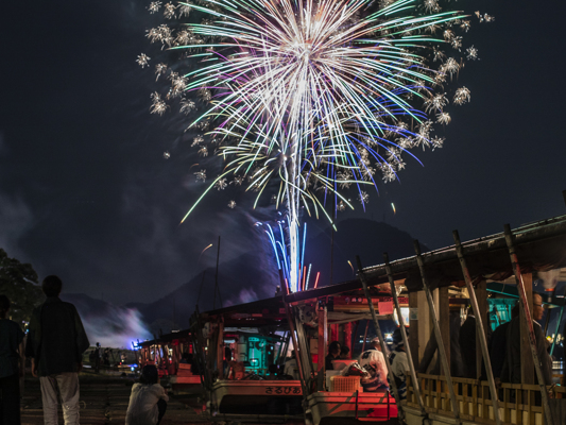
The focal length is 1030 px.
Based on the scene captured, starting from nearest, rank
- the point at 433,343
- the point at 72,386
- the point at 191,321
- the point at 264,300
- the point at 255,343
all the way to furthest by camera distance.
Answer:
the point at 72,386, the point at 433,343, the point at 264,300, the point at 191,321, the point at 255,343

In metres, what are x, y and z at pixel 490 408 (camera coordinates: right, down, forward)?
(2.44, 2.31, 12.31)

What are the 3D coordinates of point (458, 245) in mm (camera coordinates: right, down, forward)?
(1989, 380, 11842)

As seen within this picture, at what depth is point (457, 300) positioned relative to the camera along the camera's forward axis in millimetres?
16347

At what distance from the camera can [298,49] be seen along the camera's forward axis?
2497cm

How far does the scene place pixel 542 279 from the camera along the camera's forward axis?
13744 millimetres

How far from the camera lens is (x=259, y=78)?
25174mm

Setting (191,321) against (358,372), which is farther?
(191,321)

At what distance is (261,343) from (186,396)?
426cm

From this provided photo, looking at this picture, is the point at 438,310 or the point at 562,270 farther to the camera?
the point at 438,310

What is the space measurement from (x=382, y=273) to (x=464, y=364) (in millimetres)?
2121

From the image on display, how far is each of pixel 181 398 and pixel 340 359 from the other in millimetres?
17267

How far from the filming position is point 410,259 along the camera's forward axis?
14.1 m

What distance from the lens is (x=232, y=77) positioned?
2541cm

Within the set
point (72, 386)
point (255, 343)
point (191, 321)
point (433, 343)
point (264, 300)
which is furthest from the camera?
point (255, 343)

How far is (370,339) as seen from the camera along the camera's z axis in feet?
90.6

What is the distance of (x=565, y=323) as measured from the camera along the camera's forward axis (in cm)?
1101

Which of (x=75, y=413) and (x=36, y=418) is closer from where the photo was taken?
(x=75, y=413)

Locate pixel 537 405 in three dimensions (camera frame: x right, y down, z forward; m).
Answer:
(2.69, 2.04, 11.08)

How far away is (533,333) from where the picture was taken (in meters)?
10.7

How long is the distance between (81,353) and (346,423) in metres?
8.14

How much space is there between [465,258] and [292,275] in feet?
66.9

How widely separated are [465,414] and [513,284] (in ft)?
8.39
